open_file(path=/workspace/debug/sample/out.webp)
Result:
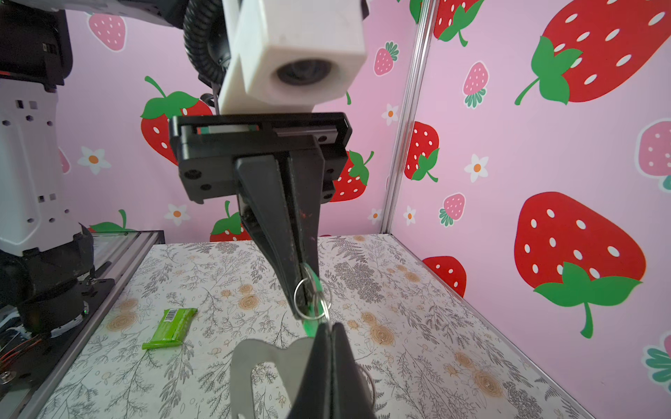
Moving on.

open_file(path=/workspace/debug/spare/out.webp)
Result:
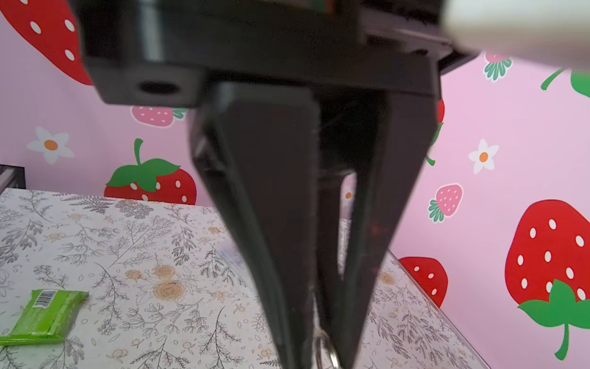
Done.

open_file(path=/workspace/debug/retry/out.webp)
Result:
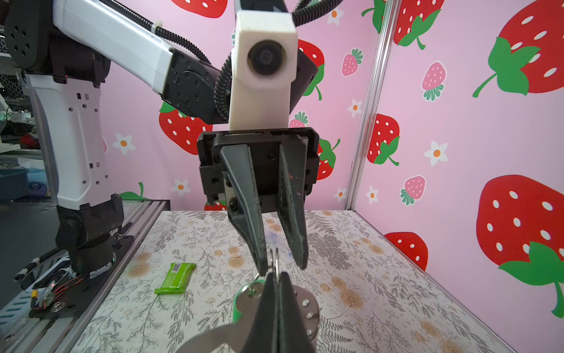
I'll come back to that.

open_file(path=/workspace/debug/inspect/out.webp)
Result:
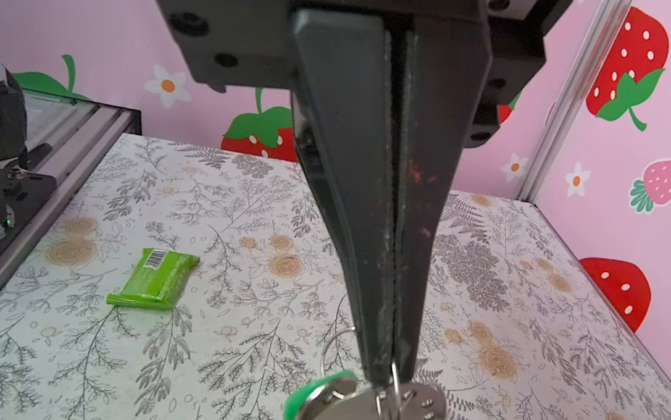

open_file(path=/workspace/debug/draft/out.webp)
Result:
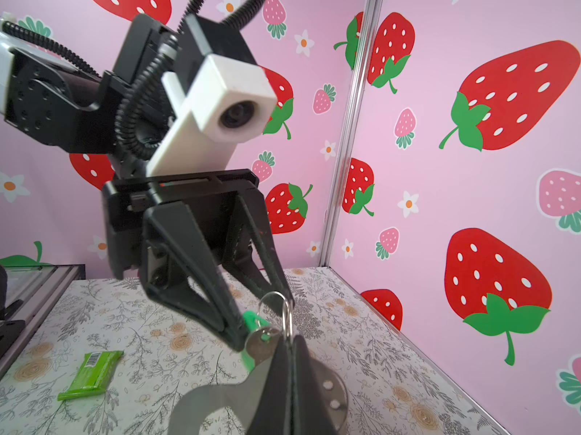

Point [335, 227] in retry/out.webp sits 26.5 in from the camera.
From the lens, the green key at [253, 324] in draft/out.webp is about 5.0 in away.
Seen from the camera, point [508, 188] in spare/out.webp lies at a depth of 20.6 in.
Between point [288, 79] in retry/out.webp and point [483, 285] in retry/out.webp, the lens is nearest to point [288, 79] in retry/out.webp.
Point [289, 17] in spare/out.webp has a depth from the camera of 2.7 in.
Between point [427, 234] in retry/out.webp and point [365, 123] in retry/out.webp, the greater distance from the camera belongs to point [365, 123] in retry/out.webp.
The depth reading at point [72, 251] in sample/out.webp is 13.5 in.
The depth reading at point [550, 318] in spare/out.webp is 16.7 in.
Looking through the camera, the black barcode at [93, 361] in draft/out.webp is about 15.2 in away.
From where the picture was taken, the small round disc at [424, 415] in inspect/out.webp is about 4.6 in away.
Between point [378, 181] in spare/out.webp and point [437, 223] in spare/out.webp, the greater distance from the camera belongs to point [437, 223] in spare/out.webp.
